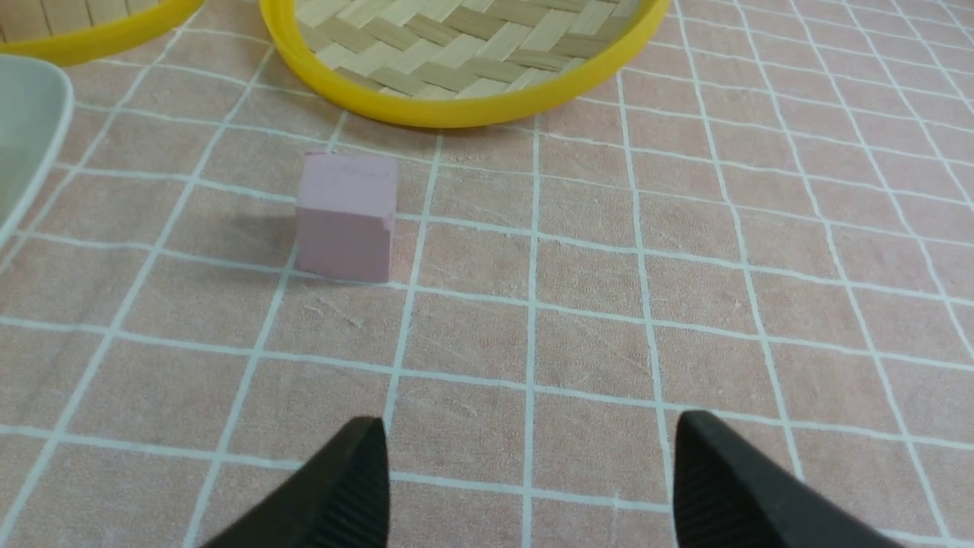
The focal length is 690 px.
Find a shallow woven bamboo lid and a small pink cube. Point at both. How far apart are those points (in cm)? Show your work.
Shallow woven bamboo lid: pixel (417, 48), depth ~ 37.1 cm
Small pink cube: pixel (346, 191), depth ~ 25.3 cm
Offset in the image plane ~ 9.4 cm
Depth offset = 37.1 - 25.3 = 11.8 cm
Distance = sqrt(offset in the image plane**2 + depth offset**2) = sqrt(9.4**2 + 11.8**2) = 15.1 cm
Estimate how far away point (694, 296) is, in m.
0.292
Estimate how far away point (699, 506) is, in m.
0.105
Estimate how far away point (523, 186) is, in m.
0.324
